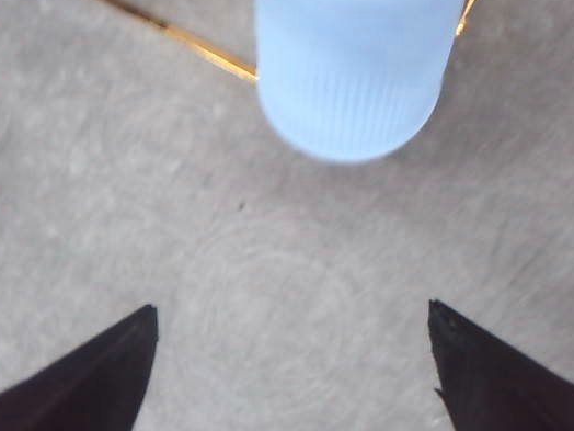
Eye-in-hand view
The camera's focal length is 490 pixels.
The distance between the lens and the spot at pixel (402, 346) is 25.3 cm.
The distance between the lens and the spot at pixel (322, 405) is 25.6 cm.
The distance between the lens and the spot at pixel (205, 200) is 27.3 cm.
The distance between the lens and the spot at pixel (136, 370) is 11.0 cm.
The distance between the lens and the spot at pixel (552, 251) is 24.5 cm.
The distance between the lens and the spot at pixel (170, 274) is 27.3 cm.
